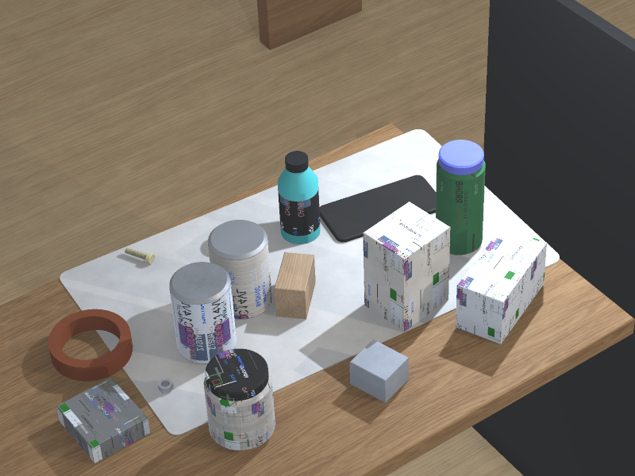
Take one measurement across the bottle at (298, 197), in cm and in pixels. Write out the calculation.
Physical size ≈ 5.2 cm
Edge pixels: (279, 198), (318, 196)
Size in the image = sqrt((318 - 279)^2 + (198 - 196)^2) = 39 px
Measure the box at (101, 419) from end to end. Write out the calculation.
Physical size ≈ 8.1 cm
Edge pixels: (72, 436), (133, 402)
Size in the image = sqrt((133 - 72)^2 + (436 - 402)^2) = 70 px
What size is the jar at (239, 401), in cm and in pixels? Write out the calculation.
Physical size ≈ 11.8 cm
Edge pixels: (235, 349), (243, 449)
Size in the image = sqrt((243 - 235)^2 + (449 - 349)^2) = 100 px
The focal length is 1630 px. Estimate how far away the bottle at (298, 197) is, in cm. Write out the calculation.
Depth = focal length * physical size / size in the image = 1630 * 5.2 / 39 = 217.3 cm
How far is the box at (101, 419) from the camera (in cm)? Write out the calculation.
Depth = focal length * physical size / size in the image = 1630 * 8.1 / 70 = 188.6 cm
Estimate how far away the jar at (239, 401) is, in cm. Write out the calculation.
Depth = focal length * physical size / size in the image = 1630 * 11.8 / 100 = 192.3 cm
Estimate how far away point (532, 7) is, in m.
2.270
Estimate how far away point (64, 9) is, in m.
4.035
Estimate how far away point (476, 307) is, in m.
1.989
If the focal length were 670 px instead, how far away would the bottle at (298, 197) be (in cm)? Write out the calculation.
Depth = focal length * physical size / size in the image = 670 * 5.2 / 39 = 89.3 cm
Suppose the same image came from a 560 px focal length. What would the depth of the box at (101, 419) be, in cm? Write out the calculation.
Depth = focal length * physical size / size in the image = 560 * 8.1 / 70 = 64.8 cm
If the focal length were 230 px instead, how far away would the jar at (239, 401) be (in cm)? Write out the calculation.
Depth = focal length * physical size / size in the image = 230 * 11.8 / 100 = 27.1 cm
